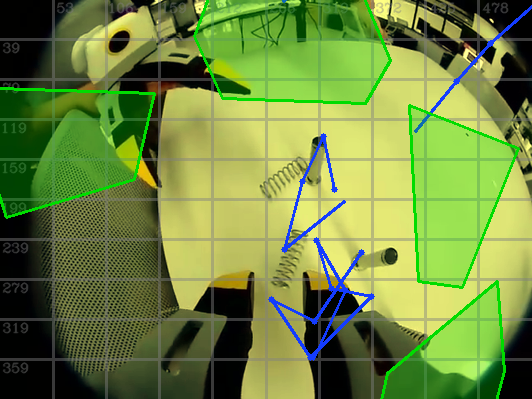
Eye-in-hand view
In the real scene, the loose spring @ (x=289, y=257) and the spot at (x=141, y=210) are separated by 199 millimetres, point to point.
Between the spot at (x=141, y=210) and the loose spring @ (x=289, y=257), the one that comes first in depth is the loose spring @ (x=289, y=257).
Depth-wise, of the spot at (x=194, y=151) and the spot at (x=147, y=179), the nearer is the spot at (x=147, y=179).
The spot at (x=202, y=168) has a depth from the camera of 202 millimetres.
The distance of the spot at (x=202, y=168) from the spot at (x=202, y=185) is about 22 millimetres.
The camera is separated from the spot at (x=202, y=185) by 193 millimetres.
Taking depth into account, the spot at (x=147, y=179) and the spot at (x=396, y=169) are 249 millimetres apart.
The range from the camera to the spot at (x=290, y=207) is 170 millimetres.
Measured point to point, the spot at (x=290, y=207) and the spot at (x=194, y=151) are 151 millimetres apart.
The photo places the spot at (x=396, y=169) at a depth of 174 millimetres.
